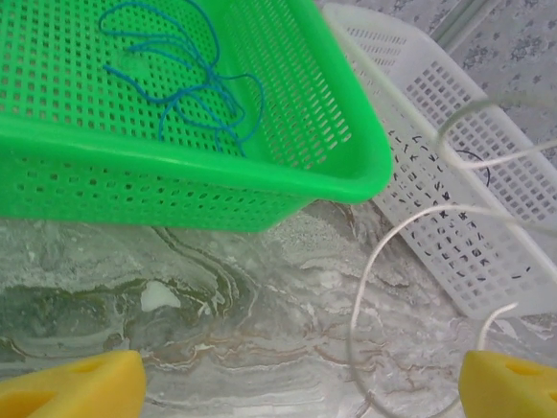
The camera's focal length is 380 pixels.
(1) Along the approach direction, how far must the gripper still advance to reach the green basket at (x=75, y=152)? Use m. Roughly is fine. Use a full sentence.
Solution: Projected onto the approach axis, the distance from the fingertips to the green basket at (x=75, y=152) comes to 0.05 m.
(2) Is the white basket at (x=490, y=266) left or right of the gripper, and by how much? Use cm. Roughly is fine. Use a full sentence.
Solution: Compared with the fingertips, the white basket at (x=490, y=266) sits off to the side by 16 cm right.
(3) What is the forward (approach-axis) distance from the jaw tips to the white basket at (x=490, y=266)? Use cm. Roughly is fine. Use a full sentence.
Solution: Measured along the approach axis, the fingertips are short of the white basket at (x=490, y=266) by 20 cm.
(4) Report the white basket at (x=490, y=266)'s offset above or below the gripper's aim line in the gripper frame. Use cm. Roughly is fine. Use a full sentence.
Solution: The up/down move of the end effector in its own frame that lines it up with the white basket at (x=490, y=266) is 9 cm down.
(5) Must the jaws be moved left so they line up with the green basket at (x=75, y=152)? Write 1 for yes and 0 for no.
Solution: 1
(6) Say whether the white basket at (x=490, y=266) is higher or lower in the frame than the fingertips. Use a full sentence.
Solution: The white basket at (x=490, y=266) is higher in the frame.
